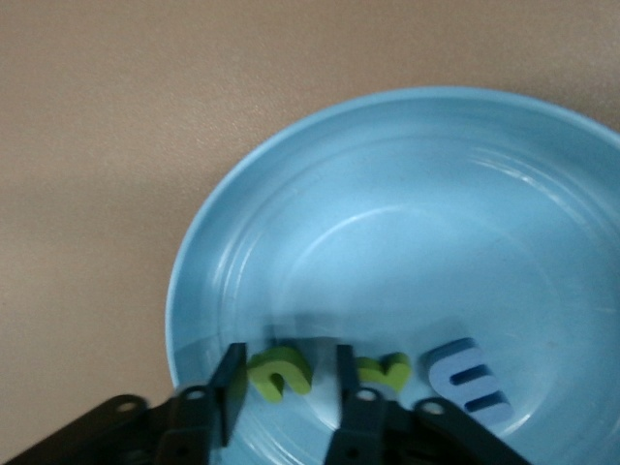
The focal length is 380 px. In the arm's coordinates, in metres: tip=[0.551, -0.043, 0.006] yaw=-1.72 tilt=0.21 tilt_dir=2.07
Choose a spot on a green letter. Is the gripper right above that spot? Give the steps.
Green letter: pixel (278, 365)
Going straight down, the gripper lands at: (289, 378)
Gap right in the picture: about -0.003 m
Gap up in the picture: about 0.010 m
Picture right, in the arm's axes = (cos(yaw), sin(yaw)) = (cos(-1.72), sin(-1.72)) = (-0.149, -0.989)
Picture up, in the arm's axes = (-sin(yaw), cos(yaw)) = (0.989, -0.149)
Move = gap right * picture right + gap up * picture up = -0.003 * (-0.149, -0.989) + 0.010 * (0.989, -0.149) = (0.010, 0.001) m
New position = tip + move = (0.551, -0.043) + (0.010, 0.001) = (0.561, -0.042) m
Distance to move = sqrt(0.010^2 + 0.001^2) = 0.010 m
Lined up (within 0.02 m)? 0.010 < 0.02, so yes
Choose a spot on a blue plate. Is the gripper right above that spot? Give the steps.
Blue plate: pixel (410, 222)
Going straight down, the gripper lands at: (289, 378)
Gap right in the picture: about 0.049 m
Gap up in the picture: about 0.069 m
Picture right, in the arm's axes = (cos(yaw), sin(yaw)) = (cos(-1.72), sin(-1.72)) = (-0.149, -0.989)
Picture up, in the arm's axes = (-sin(yaw), cos(yaw)) = (0.989, -0.149)
Move = gap right * picture right + gap up * picture up = 0.049 * (-0.149, -0.989) + 0.069 * (0.989, -0.149) = (0.061, -0.059) m
New position = tip + move = (0.551, -0.043) + (0.061, -0.059) = (0.612, -0.102) m
Distance to move = sqrt(0.061^2 + (-0.059)^2) = 0.085 m
Lined up (within 0.02 m)? 0.085 >= 0.02, so no
